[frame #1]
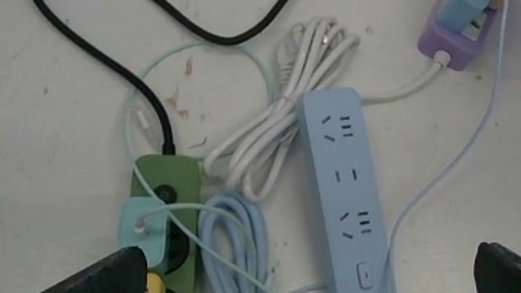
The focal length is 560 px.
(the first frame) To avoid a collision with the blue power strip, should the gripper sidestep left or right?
left
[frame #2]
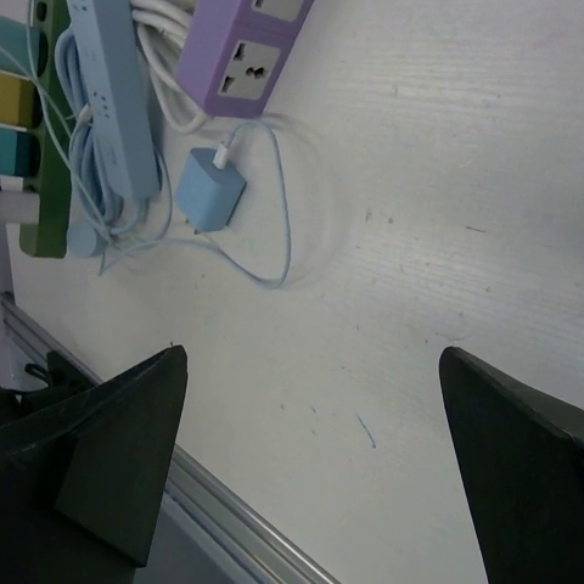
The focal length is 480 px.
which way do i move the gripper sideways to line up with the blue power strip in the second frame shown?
left
